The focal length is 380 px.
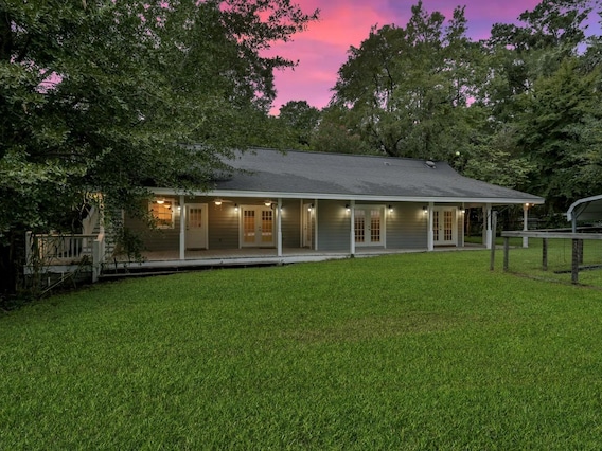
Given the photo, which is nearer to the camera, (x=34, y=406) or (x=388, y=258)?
(x=34, y=406)

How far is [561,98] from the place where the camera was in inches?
868

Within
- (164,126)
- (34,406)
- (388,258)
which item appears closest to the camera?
(34,406)

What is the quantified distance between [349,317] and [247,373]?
225 cm

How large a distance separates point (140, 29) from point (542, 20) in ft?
136

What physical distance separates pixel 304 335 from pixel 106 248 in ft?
25.1

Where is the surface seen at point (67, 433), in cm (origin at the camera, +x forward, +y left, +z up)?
(241, 153, -136)

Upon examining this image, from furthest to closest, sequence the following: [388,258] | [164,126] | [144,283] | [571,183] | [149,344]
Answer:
1. [571,183]
2. [388,258]
3. [144,283]
4. [164,126]
5. [149,344]

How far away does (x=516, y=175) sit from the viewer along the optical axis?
22905 mm

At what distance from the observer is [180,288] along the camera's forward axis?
7.42 metres

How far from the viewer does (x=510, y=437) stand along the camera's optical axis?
2.47 metres

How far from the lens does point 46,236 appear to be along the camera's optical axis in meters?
8.05

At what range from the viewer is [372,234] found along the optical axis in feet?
49.9

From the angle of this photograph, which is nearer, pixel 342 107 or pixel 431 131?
pixel 431 131

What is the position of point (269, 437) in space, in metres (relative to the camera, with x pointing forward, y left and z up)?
(2.41, 0.20, -1.36)

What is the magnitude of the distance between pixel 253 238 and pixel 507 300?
9519 millimetres

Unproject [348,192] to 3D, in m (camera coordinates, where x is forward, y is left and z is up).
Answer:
(12.60, -1.55, 1.11)

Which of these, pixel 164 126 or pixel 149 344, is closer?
pixel 149 344

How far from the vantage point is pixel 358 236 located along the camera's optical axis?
15.0 m

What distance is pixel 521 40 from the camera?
120 ft

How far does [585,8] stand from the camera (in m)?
33.3

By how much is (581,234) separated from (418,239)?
828 cm

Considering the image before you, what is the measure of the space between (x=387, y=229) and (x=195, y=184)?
28.0ft
